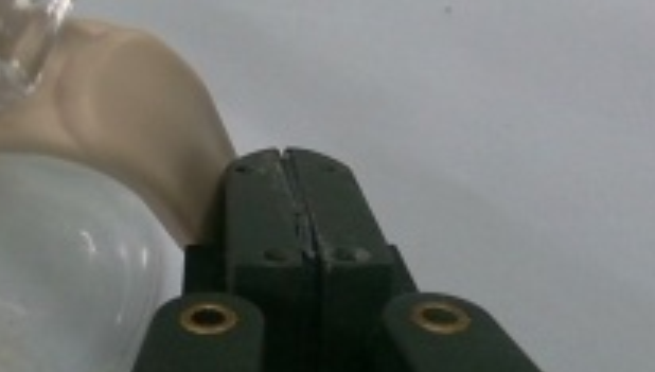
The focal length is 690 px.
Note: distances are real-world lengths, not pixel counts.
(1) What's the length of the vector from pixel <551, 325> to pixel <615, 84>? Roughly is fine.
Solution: 0.06 m
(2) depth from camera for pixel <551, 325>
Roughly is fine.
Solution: 0.14 m
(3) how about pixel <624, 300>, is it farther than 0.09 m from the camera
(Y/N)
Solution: Y
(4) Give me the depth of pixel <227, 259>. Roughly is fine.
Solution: 0.08 m
